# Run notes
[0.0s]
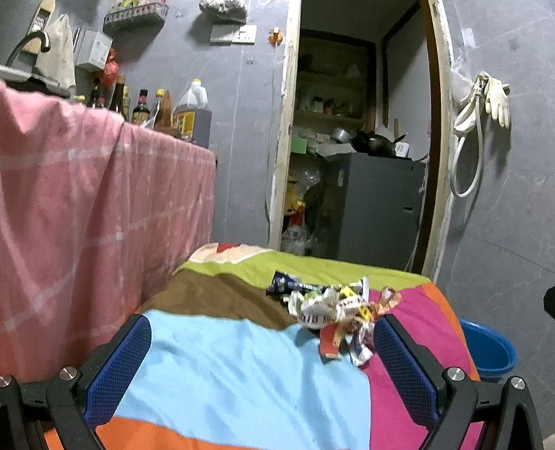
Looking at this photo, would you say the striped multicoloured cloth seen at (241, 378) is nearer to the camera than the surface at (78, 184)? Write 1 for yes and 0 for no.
0
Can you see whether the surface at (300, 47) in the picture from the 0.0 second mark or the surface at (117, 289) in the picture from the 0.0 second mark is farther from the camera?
the surface at (300, 47) in the picture from the 0.0 second mark
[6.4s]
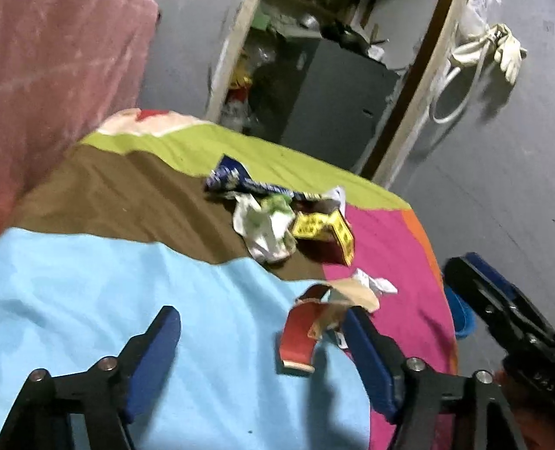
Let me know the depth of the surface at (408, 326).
~20.4 centimetres
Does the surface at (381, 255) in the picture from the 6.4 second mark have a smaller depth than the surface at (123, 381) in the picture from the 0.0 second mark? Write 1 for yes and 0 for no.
0
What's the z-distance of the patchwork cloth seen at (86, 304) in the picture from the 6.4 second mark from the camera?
~11.3 centimetres
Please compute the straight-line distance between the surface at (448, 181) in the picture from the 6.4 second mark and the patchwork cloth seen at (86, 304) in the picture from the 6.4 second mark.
~106.2 centimetres
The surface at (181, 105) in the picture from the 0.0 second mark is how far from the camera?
~74.3 centimetres
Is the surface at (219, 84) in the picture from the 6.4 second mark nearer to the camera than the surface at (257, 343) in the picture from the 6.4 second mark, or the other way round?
the surface at (257, 343) in the picture from the 6.4 second mark
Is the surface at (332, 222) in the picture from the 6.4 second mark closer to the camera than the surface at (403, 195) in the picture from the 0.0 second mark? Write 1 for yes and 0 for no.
1
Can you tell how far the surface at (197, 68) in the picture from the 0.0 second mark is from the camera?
~82.8 centimetres
